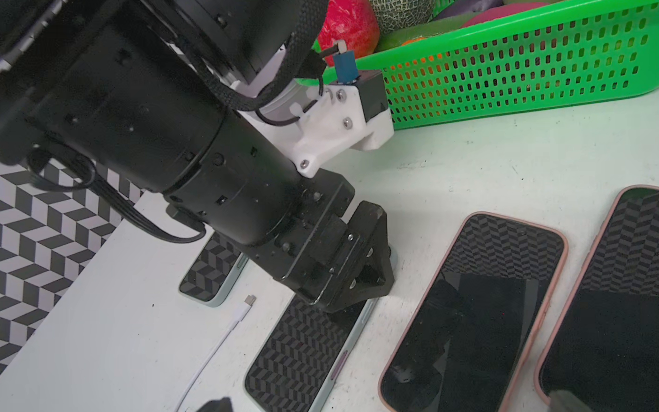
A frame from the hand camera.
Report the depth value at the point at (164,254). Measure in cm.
I'd estimate 43.3 centimeters.
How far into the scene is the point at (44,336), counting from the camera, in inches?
17.9 inches, roughly.
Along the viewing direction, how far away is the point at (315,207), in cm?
The camera is 18.3 centimeters from the point at (315,207).
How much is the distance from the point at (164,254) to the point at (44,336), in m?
Around 0.203 meters.
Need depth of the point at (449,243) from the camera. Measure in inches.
The depth is 9.2 inches.
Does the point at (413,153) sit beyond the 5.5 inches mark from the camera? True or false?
true
